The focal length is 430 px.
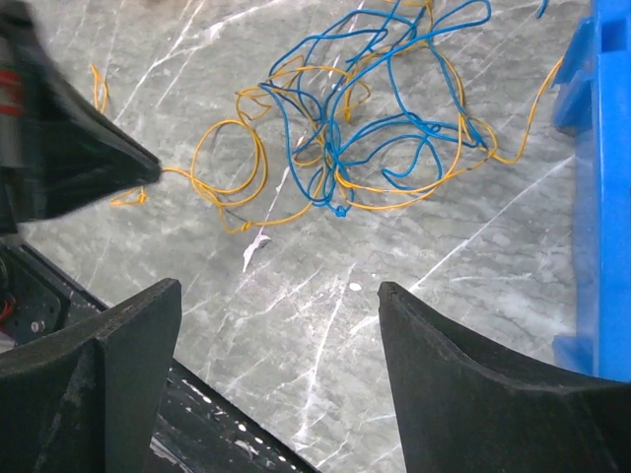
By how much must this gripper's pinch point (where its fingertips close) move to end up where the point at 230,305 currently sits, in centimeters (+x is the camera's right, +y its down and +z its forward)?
(-5.5, 3.7, 19.0)

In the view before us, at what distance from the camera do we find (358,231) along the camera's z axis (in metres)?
0.301

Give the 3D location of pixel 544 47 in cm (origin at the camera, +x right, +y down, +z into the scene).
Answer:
(13.6, -11.3, 26.0)

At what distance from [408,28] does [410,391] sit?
0.842 feet

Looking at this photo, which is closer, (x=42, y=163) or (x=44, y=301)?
(x=42, y=163)

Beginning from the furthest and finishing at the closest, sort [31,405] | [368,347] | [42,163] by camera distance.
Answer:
[368,347] > [42,163] > [31,405]

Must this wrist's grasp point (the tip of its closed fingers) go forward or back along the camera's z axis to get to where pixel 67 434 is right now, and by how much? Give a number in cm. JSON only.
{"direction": "back", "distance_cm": 7.6}

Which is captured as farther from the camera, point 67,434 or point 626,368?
point 626,368

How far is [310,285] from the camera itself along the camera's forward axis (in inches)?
12.37

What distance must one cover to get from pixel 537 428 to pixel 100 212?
41.2 centimetres

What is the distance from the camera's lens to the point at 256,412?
1.085 feet

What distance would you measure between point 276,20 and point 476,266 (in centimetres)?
23.2

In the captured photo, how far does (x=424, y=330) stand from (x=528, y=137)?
211 millimetres

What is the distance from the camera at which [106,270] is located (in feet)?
1.274

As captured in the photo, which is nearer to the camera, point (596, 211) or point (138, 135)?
point (596, 211)

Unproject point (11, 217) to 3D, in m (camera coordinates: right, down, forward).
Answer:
(-0.146, -0.009, 0.197)

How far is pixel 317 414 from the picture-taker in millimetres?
312

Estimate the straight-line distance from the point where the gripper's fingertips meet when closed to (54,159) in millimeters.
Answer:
152

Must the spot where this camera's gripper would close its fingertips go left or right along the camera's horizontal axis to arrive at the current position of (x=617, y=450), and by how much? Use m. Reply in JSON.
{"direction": "right", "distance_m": 0.044}

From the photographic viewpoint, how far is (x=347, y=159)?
304mm

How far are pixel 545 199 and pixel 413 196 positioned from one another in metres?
0.077

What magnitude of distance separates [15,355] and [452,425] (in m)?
0.083

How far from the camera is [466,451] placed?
73 mm

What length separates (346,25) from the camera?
30.4 cm

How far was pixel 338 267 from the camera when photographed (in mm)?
306

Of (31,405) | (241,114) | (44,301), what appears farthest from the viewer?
(44,301)

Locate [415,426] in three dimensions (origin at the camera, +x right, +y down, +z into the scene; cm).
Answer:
(2.4, 4.5, 10.3)
